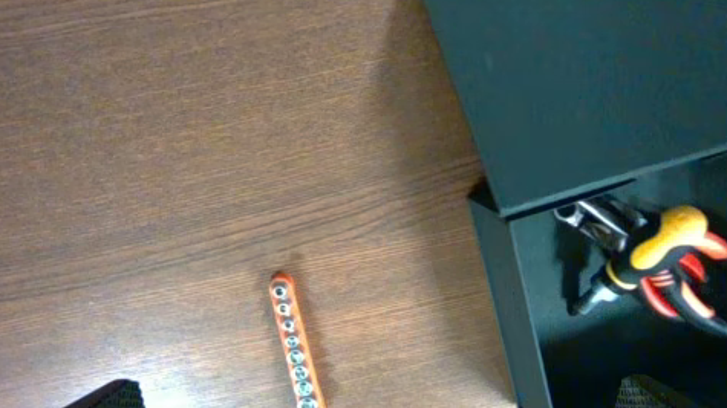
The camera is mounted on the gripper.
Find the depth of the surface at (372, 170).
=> 35.0cm
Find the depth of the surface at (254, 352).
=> 37.1cm
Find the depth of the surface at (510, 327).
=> 34.5cm
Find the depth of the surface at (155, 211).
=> 35.1cm
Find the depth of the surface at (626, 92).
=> 28.3cm
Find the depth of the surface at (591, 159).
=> 27.5cm
